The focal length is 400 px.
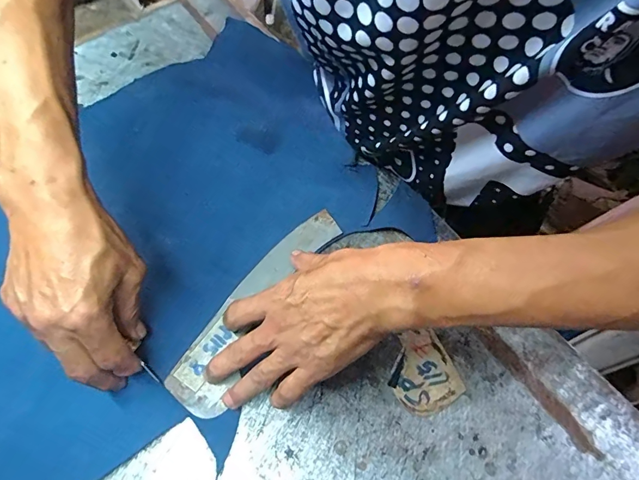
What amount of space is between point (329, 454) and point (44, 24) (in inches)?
14.37

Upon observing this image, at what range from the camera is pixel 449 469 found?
1.023ft

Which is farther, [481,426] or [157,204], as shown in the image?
[157,204]

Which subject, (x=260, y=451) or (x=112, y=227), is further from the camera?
(x=260, y=451)

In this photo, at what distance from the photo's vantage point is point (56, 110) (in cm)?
25.3

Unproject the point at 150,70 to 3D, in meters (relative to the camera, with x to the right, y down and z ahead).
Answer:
(-0.202, -0.202, 0.471)

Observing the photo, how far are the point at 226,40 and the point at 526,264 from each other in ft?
1.378

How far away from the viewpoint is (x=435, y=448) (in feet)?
1.043

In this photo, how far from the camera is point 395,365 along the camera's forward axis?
0.344 metres

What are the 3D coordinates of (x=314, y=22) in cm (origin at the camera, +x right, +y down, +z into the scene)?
(-0.3, -14.4, 26.6)

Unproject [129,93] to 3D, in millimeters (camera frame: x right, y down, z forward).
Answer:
(-217, -168, 450)

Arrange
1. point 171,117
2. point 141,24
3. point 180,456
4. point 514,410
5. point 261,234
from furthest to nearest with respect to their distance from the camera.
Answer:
point 141,24 > point 171,117 > point 261,234 > point 514,410 > point 180,456

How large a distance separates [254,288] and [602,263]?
0.851ft

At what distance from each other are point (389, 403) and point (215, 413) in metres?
0.141

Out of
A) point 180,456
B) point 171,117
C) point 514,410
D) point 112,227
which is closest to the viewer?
point 112,227

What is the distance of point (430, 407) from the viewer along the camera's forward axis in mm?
331

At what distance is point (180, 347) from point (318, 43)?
0.266 m

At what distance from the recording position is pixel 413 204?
40.7 cm

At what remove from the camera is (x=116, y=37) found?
48.4cm

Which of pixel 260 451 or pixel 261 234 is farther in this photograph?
pixel 261 234

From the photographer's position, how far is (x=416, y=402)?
1.092 ft

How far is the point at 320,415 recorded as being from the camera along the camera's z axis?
0.323 meters

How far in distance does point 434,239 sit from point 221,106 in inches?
10.87
